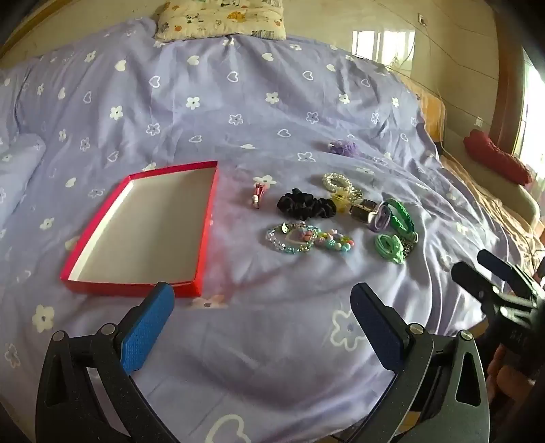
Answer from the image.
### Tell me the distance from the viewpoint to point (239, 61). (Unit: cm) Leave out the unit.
51.8

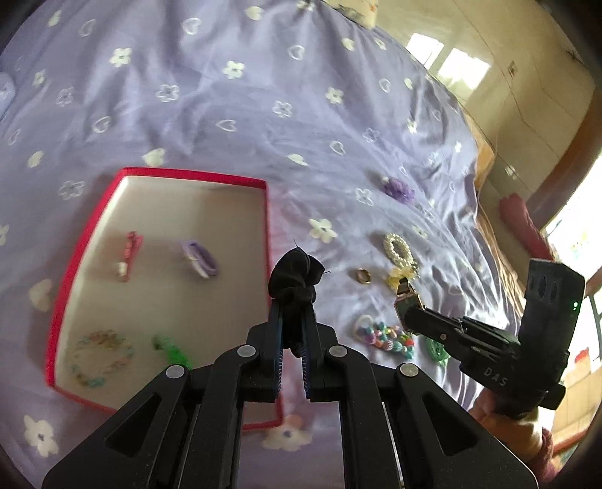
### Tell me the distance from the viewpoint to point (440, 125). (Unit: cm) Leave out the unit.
54.8

